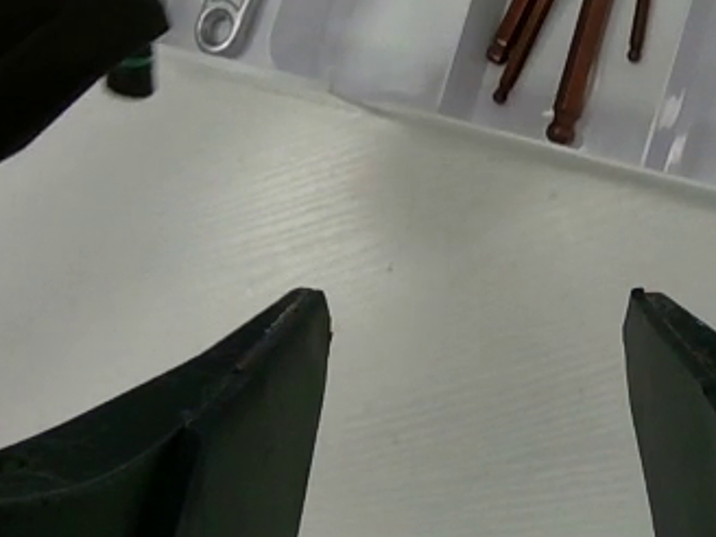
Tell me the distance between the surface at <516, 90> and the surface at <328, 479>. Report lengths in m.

around 0.175 m

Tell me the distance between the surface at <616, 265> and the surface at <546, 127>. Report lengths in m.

around 0.057 m

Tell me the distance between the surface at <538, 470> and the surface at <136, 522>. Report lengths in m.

around 0.266 m

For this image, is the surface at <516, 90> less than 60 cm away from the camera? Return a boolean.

true

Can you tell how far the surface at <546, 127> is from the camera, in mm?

around 314 mm

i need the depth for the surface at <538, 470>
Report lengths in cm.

around 32.2 cm

